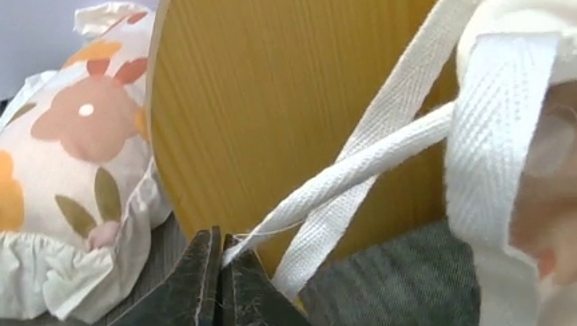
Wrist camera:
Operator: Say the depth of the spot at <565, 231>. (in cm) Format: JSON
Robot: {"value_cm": 12.3}
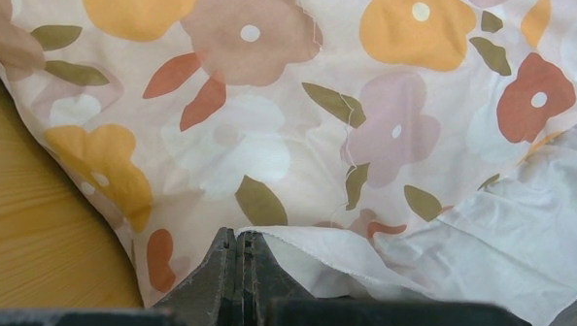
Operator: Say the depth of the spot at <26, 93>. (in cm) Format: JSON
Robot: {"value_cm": 22.3}
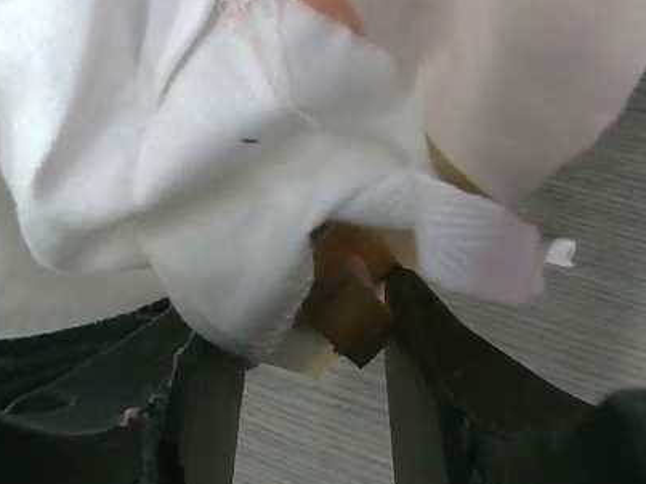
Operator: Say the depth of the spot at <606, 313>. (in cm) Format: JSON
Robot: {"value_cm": 24.8}
